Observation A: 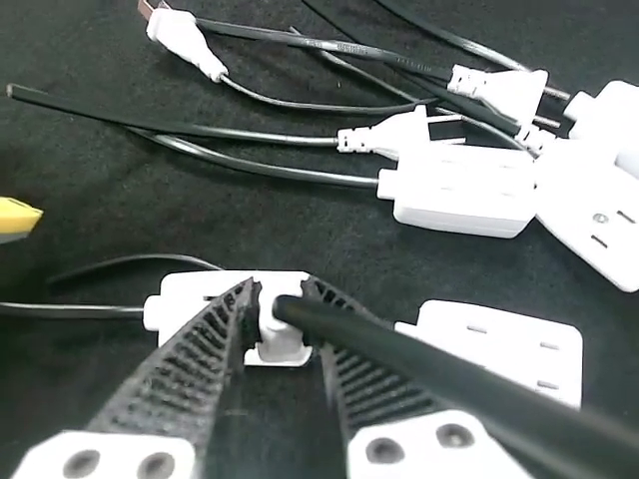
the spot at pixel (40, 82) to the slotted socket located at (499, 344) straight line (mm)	216
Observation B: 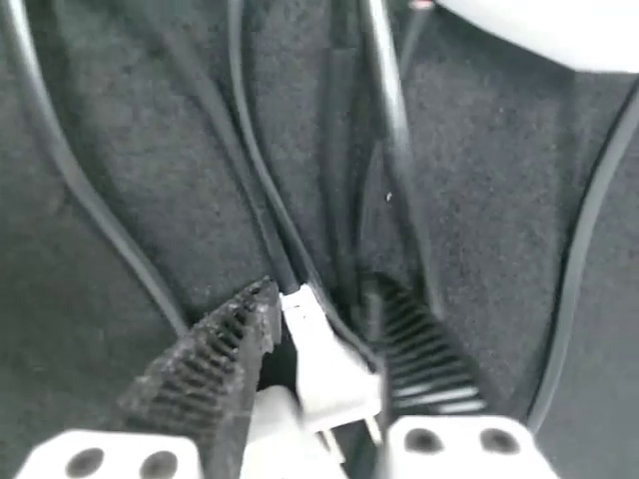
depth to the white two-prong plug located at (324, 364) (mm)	125
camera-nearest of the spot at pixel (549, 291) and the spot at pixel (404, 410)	spot at pixel (404, 410)
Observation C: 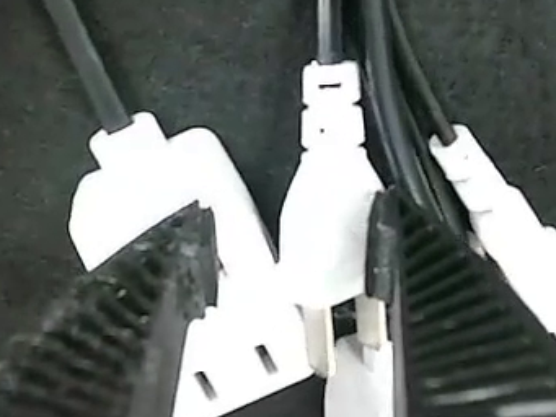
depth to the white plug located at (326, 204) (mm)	125
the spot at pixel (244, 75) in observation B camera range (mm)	97
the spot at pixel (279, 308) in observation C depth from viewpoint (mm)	137
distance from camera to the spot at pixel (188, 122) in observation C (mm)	133
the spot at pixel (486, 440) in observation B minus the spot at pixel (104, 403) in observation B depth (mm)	-46
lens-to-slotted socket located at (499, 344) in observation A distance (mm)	141
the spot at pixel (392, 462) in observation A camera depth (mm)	75
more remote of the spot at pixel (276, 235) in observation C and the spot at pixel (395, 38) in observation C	spot at pixel (276, 235) in observation C
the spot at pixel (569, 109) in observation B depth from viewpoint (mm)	116
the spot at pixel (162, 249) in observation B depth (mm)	108
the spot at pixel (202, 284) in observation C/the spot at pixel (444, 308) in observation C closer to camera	spot at pixel (444, 308) in observation C
